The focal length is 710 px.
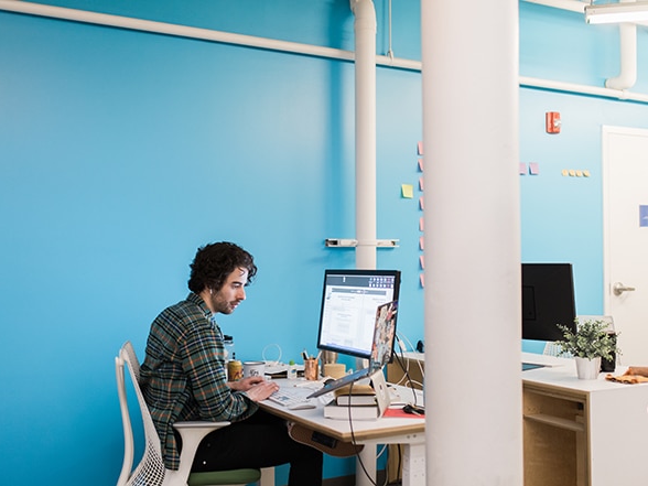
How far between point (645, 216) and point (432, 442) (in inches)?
155

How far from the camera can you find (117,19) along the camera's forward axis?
3.46 m

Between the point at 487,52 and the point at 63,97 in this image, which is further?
the point at 63,97

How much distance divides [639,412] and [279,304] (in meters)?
1.82

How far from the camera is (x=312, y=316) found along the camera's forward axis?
394cm

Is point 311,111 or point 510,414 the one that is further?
point 311,111

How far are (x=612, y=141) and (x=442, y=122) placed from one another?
12.1 ft

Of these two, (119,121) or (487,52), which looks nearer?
(487,52)

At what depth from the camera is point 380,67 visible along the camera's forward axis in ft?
13.7

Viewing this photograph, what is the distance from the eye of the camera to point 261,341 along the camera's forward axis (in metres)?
3.80

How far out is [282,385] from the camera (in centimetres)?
310

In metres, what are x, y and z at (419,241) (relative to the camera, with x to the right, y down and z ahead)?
(0.57, -0.01, 4.26)

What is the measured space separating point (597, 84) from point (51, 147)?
11.9 feet

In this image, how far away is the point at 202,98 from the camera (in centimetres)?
369

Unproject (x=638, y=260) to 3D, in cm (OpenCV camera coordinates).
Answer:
(220, 12, 504)

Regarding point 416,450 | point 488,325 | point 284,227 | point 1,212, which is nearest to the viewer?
point 488,325

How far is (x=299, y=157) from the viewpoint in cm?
393

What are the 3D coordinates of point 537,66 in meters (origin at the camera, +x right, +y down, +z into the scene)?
(1.41, -1.16, 4.74)

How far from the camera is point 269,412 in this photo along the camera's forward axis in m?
2.82

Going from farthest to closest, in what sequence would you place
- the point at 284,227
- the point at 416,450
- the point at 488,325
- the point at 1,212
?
the point at 284,227, the point at 1,212, the point at 416,450, the point at 488,325

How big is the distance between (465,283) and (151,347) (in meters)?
1.35

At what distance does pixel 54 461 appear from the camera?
329 centimetres

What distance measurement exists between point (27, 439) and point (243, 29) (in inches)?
91.1
